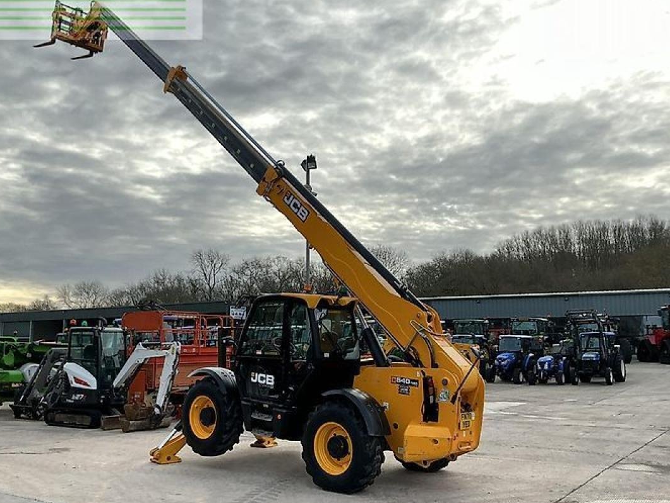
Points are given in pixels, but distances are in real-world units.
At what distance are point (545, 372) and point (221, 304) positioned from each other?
1012 inches

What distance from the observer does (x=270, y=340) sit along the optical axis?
9007 mm

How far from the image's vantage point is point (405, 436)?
25.6ft

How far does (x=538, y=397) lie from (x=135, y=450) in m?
13.1

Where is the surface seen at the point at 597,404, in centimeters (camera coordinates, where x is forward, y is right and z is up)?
(1765, 662, -386)

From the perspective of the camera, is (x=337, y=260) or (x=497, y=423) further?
(x=497, y=423)

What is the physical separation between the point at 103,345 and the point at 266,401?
277 inches

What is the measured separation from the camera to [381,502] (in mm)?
7610

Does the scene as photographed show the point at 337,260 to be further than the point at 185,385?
No

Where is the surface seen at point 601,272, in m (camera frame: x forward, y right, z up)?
(69.17, 26.36, -2.04)

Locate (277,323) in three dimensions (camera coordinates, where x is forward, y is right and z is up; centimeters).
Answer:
(901, -74, -93)

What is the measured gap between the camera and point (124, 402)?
14.3 metres

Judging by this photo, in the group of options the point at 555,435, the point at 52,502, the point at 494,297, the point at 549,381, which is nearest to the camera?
the point at 52,502

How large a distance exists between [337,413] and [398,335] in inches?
49.4

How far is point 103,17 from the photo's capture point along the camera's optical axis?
41.1 feet

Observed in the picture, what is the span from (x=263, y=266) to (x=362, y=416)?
211 ft

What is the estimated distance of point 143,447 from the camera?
11255 millimetres

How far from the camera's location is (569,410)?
54.4 feet

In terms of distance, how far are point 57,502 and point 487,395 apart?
15955 millimetres

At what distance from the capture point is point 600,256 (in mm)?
73290

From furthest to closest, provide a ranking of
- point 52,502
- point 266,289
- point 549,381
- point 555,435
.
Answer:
1. point 266,289
2. point 549,381
3. point 555,435
4. point 52,502

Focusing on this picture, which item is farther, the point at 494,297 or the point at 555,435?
the point at 494,297

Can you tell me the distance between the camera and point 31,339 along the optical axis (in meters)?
53.2
